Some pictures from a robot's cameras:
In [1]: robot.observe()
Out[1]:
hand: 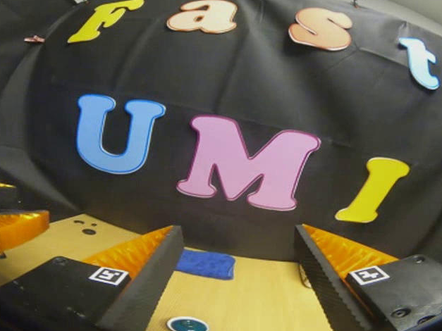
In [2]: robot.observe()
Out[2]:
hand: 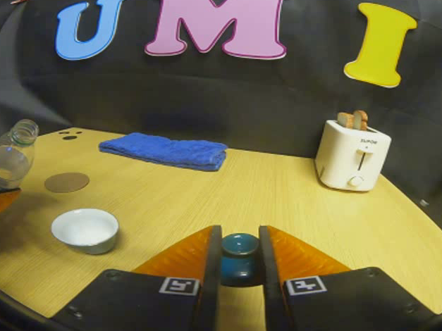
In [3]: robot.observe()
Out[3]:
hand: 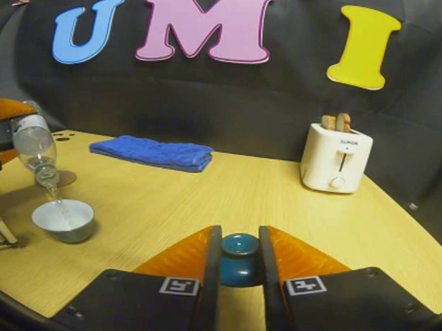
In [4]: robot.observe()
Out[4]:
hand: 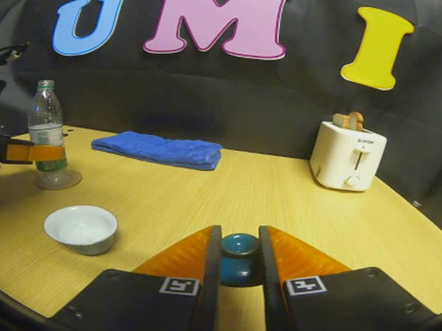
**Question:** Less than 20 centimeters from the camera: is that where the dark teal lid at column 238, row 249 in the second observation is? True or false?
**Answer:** true

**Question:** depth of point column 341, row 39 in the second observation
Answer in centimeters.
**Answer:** 36.7 centimeters

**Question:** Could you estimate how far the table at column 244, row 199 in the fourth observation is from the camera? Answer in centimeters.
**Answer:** 35.9 centimeters

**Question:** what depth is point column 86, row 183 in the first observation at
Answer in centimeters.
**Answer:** 70.2 centimeters

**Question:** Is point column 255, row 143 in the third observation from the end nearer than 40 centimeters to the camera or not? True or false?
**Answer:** false

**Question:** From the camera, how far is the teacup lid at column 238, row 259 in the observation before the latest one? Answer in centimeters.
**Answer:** 11.7 centimeters

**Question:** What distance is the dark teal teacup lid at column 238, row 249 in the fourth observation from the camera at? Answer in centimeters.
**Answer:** 12.3 centimeters

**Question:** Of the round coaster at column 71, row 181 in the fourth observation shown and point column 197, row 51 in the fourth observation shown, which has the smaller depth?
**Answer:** the round coaster at column 71, row 181 in the fourth observation shown

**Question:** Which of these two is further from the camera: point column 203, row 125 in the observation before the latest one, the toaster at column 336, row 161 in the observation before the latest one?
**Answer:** point column 203, row 125 in the observation before the latest one

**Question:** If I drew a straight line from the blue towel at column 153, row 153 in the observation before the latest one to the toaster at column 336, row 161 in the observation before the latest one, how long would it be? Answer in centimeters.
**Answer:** 42.8 centimeters

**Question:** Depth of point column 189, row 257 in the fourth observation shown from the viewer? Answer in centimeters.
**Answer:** 10.0 centimeters

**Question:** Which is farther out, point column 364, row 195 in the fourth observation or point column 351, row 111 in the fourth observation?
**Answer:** point column 351, row 111 in the fourth observation

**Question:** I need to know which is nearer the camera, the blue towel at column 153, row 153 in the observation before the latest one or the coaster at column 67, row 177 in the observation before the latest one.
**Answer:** the coaster

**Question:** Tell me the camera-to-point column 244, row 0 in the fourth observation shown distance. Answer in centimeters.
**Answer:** 35.5 centimeters

